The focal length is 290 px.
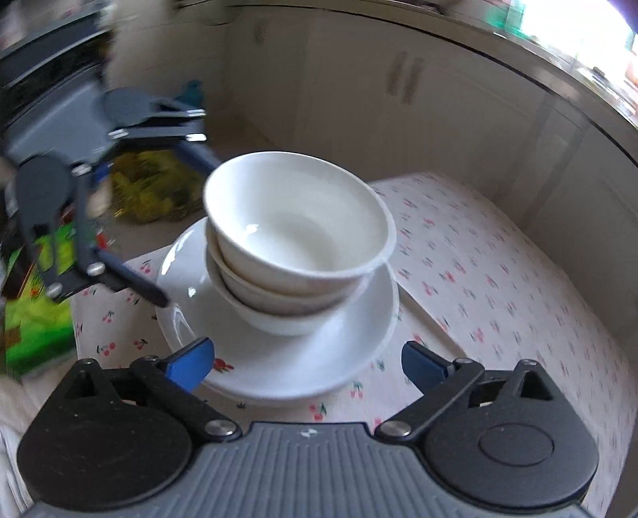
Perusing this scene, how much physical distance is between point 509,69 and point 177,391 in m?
0.726

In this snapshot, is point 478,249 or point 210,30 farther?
point 210,30

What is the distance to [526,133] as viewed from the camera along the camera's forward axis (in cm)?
44.6

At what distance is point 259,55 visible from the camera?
1076mm

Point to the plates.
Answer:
(319, 359)

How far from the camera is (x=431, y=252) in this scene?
0.322 metres

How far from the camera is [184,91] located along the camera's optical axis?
1.228 meters

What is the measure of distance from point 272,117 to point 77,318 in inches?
49.36

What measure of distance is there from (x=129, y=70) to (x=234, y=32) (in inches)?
22.94

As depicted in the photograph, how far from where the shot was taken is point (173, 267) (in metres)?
0.214

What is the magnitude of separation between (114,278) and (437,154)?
2.474ft

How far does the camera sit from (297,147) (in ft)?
3.794

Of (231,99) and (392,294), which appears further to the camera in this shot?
(231,99)

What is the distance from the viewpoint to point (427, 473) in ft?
0.129

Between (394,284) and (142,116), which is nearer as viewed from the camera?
(142,116)

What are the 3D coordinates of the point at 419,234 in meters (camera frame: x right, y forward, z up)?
(0.133, 0.337, 0.047)

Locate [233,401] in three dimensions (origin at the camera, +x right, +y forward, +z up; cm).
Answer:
(-5.3, 19.1, -9.0)

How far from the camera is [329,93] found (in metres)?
0.871
